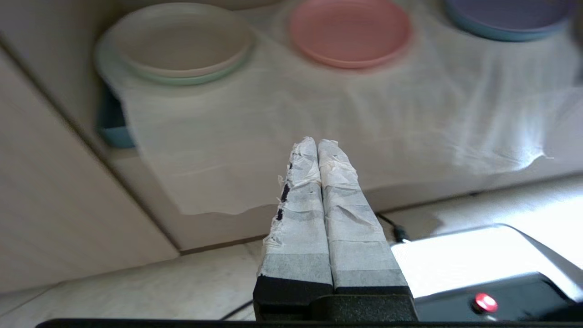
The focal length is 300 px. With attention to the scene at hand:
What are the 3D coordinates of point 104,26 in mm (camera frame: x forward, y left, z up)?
(479, 307, 230)

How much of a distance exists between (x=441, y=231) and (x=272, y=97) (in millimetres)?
593

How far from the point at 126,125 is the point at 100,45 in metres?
0.147

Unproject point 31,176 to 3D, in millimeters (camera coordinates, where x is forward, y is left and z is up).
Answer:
(365, 325, -12)

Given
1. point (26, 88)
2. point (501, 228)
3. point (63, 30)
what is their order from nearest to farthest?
point (26, 88) → point (63, 30) → point (501, 228)

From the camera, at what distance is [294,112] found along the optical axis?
0.431 metres

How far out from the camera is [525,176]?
2.593 ft

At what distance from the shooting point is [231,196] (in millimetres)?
510

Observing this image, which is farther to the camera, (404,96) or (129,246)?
(129,246)

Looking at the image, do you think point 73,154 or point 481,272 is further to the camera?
point 481,272

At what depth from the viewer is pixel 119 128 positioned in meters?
0.385

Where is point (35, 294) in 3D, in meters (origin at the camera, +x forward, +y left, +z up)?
(0.697, 0.611, -0.304)

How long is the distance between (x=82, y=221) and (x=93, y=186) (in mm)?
99

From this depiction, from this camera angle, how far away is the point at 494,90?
483 mm

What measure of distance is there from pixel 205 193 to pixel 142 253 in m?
0.226

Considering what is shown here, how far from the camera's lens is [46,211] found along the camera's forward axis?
0.424 m

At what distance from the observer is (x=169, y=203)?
0.510 meters

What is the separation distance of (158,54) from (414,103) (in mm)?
397

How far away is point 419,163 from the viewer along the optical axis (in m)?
0.520

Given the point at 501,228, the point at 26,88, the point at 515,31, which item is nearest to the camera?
the point at 26,88

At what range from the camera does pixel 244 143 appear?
433mm

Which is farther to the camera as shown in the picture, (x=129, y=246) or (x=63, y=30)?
(x=129, y=246)

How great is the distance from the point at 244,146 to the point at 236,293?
43.5 cm
